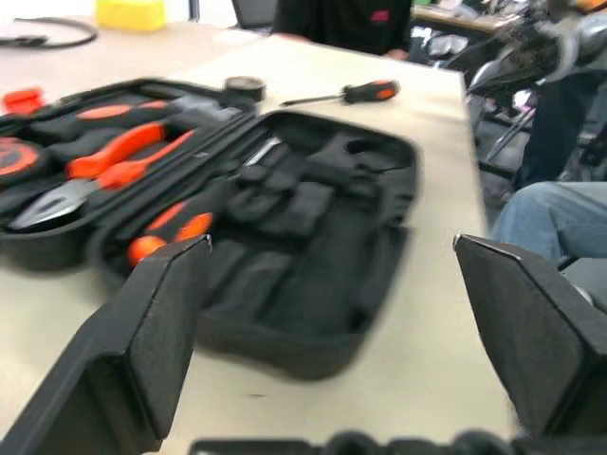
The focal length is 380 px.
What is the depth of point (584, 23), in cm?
38.0
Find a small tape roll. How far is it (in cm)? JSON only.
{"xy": [243, 85], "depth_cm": 45.0}
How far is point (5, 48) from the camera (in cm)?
50.1
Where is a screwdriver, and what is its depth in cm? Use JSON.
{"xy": [380, 90], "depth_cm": 49.3}
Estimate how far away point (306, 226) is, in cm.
21.8
